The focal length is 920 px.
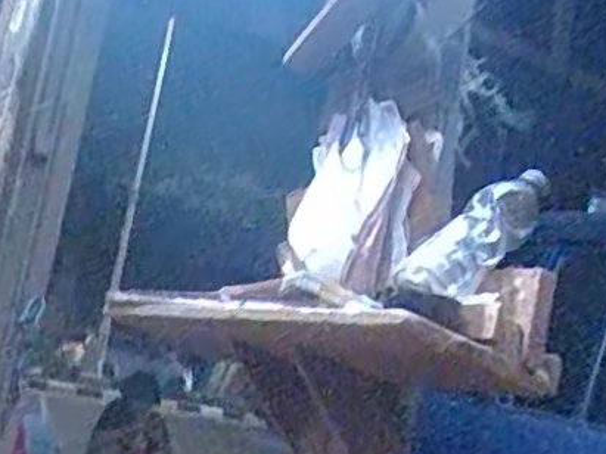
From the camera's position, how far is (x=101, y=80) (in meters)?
1.76

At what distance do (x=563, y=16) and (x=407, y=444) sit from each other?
0.51 metres

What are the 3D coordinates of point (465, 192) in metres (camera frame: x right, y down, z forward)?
(0.203, -0.044, 1.158)

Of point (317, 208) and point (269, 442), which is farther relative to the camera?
point (269, 442)

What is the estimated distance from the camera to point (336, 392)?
110.8 cm

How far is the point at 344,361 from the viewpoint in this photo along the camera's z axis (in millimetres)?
1130

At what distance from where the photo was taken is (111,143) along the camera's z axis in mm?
1731

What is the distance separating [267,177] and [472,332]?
1.807ft

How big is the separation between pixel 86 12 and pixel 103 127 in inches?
9.14

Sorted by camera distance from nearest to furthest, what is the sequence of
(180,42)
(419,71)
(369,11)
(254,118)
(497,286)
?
(497,286) < (419,71) < (369,11) < (254,118) < (180,42)

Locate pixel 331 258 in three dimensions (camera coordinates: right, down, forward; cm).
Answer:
(3.3, 3.8, 109.2)

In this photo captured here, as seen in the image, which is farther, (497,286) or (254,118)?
(254,118)

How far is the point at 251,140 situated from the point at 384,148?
37.4cm

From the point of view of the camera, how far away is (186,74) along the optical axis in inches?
63.35

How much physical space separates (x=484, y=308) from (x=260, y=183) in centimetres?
57.3

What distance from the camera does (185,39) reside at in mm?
1618

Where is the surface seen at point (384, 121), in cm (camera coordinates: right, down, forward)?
(9.5, -12.4, 107.9)

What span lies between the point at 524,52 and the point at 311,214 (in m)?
0.32

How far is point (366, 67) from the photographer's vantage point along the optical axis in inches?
45.15

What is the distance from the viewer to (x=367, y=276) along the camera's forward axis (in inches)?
40.47

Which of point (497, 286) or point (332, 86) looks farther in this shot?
point (332, 86)

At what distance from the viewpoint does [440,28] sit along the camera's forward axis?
1.09 meters

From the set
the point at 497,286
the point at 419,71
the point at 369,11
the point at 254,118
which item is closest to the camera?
the point at 497,286
